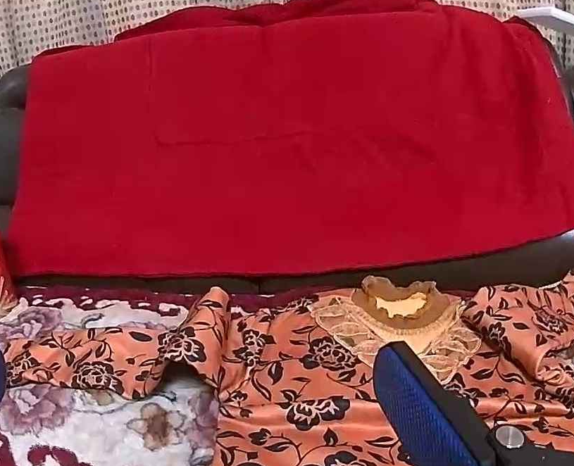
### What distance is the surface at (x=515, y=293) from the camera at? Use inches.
24.8in

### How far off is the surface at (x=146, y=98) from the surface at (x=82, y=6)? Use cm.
57.6cm

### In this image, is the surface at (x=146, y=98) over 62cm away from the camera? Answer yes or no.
yes

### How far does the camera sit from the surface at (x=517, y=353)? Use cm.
53.7cm

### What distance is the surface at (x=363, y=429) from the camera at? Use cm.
41.2cm

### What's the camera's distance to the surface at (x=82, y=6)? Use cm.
107.0cm

